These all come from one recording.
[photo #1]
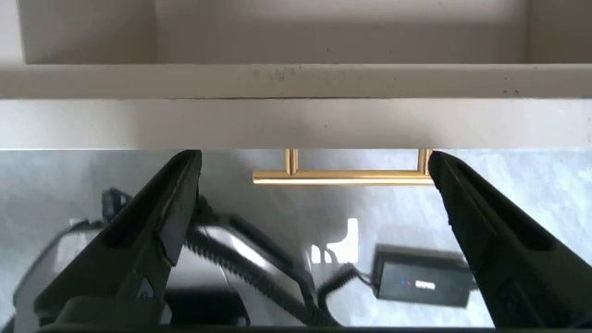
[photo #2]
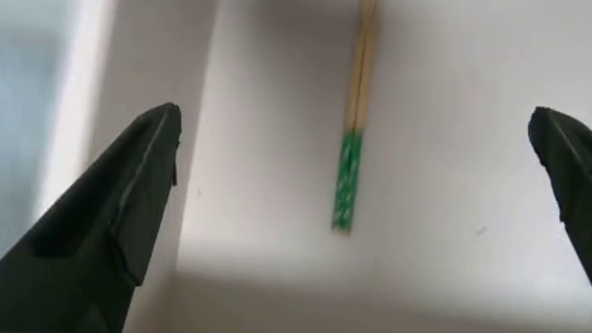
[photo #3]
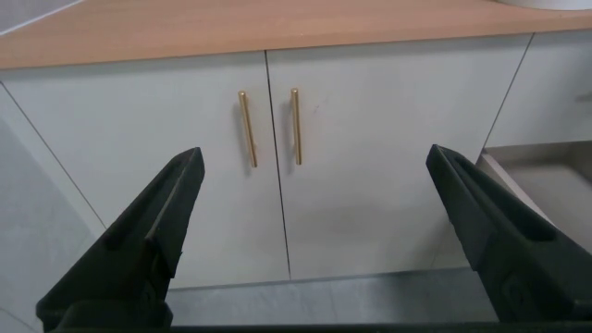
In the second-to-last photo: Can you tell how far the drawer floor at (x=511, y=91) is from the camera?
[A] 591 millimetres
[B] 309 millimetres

B

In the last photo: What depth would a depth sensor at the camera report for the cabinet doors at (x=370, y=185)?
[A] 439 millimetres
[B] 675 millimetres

B

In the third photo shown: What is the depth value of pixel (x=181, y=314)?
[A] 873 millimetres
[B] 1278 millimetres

A

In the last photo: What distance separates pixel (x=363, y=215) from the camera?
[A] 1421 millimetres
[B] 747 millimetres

B

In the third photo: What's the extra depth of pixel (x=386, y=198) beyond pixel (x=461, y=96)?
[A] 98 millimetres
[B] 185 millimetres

B

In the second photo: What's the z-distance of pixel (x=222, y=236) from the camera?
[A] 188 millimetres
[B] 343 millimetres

B

